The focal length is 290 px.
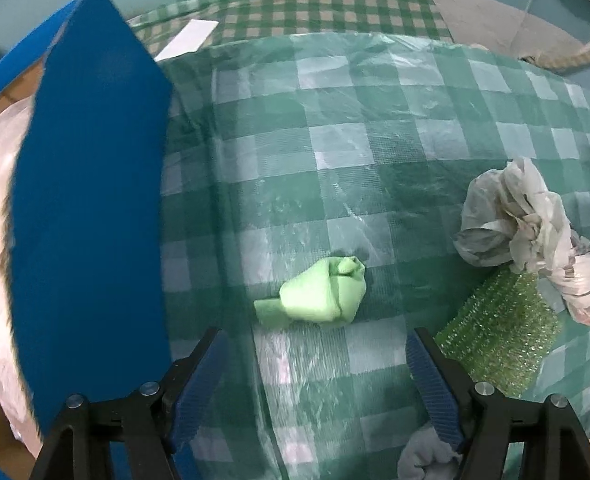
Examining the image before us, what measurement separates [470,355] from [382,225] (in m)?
0.095

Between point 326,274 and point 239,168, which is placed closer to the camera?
point 326,274

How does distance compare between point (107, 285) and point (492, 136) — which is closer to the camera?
point (107, 285)

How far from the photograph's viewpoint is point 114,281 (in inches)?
4.45

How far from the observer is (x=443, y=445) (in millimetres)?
108

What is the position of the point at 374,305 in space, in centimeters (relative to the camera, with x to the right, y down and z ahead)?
(4.5, 3.7, 15.5)

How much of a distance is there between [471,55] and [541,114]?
0.080 meters

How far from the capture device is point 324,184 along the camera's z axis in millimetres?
165

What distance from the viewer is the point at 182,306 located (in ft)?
0.532

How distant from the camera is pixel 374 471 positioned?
5.51 inches

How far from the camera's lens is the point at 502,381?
118mm

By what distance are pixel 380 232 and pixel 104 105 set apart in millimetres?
164

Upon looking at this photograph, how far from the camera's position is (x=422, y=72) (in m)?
0.169

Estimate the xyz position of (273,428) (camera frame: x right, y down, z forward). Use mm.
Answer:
(-16, 117, 149)

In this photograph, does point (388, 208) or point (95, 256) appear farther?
point (388, 208)

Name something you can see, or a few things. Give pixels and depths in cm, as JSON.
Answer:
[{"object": "rolled light-green cloth", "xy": [322, 297], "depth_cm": 12.9}, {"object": "green-and-white checked plastic tablecloth", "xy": [364, 136], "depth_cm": 16.6}, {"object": "blue cardboard box", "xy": [90, 202], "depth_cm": 9.8}, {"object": "rolled grey sock", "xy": [427, 464], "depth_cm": 10.8}]

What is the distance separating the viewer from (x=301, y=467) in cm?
14.4

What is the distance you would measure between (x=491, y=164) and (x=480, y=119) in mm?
37
